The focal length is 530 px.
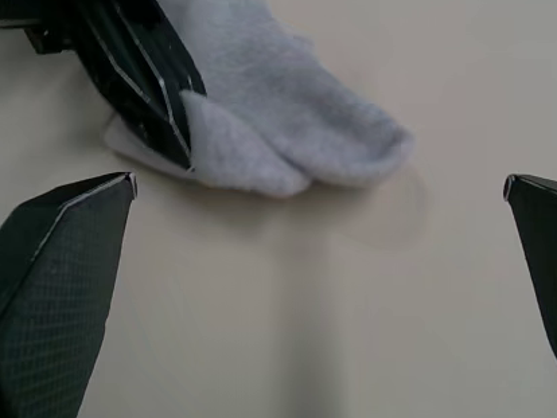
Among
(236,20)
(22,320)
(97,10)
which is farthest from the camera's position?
(236,20)

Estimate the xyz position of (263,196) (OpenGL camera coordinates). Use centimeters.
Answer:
(-0.6, 0.5, -19.2)

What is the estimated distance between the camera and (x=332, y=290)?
172mm

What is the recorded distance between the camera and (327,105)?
0.205m

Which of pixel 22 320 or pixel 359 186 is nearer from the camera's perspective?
pixel 22 320

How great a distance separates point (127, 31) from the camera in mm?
172

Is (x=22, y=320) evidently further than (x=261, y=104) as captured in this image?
No

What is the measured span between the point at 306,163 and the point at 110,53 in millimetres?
75

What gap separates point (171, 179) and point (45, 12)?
0.072 m

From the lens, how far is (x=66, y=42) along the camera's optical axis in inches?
7.35

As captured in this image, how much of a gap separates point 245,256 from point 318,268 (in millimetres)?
24

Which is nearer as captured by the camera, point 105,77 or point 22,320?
point 22,320

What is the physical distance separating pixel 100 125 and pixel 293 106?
0.078 m

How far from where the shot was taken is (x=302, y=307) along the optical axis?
0.548 ft

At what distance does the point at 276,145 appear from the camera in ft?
0.624

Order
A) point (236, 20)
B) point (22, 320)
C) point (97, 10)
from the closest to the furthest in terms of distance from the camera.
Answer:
point (22, 320), point (97, 10), point (236, 20)

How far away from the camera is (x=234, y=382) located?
0.491ft

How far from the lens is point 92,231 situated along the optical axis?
0.270 feet

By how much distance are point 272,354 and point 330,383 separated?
0.060 feet

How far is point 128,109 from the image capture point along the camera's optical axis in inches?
6.96

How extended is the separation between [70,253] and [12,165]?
13.6 centimetres

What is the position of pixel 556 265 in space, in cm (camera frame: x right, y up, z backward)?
(4.4, -0.9, -8.3)

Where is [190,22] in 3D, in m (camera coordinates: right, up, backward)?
(-0.039, 0.082, -0.226)
